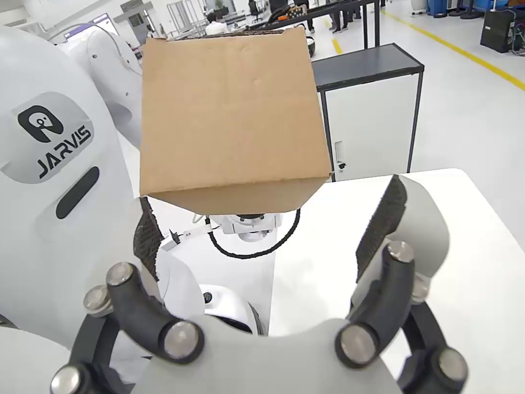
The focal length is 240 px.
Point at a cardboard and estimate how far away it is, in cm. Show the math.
Location: (233, 133)
Opposite edges: (142, 130), (321, 117)
Span in pixels = sqrt((321 - 142)^2 + (130 - 117)^2) = 179 px
Physical span: about 8.6 cm
Distance from the camera = focal length * physical span / span in pixels = 240 * 8.6 / 179 = 11.5 cm
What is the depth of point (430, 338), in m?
0.07
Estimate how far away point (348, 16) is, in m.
4.68
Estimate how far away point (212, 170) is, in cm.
10.5
